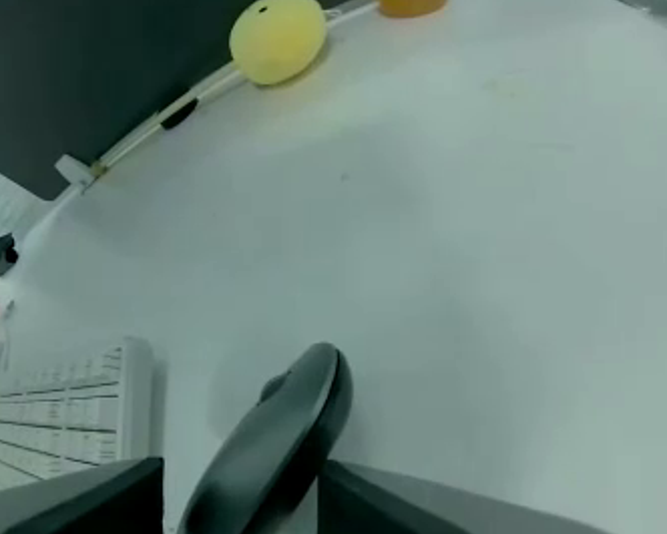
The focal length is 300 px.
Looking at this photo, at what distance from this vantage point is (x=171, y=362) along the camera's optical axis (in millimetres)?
151

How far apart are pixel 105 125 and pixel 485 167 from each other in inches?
15.63

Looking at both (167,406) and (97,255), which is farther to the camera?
(97,255)

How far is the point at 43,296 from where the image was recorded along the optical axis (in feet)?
0.846

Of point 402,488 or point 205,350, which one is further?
point 205,350

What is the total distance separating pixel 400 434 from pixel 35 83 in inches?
18.17

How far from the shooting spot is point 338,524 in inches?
2.73

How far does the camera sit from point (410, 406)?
111 mm

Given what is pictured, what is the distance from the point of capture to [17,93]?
215mm

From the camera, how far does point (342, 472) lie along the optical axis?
0.077 m

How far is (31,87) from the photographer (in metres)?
0.219

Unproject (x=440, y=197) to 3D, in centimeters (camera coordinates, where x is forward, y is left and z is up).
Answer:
(15.0, -5.2, 3.3)

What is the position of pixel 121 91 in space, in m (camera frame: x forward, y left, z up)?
(0.273, 0.221, 0.213)

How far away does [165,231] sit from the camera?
21.1 centimetres

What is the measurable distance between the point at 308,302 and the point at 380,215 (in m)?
0.055

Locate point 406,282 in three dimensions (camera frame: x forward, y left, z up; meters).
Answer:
(0.135, -0.032, -0.006)

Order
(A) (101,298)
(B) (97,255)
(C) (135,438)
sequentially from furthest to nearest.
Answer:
(B) (97,255), (A) (101,298), (C) (135,438)

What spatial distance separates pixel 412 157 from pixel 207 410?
17.0cm

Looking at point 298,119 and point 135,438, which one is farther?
point 298,119

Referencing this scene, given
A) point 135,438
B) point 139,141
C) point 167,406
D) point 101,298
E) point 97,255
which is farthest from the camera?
point 139,141

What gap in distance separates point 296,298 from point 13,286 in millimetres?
537

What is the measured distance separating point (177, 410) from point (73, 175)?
15.84 inches

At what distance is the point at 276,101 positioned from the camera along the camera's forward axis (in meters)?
0.242
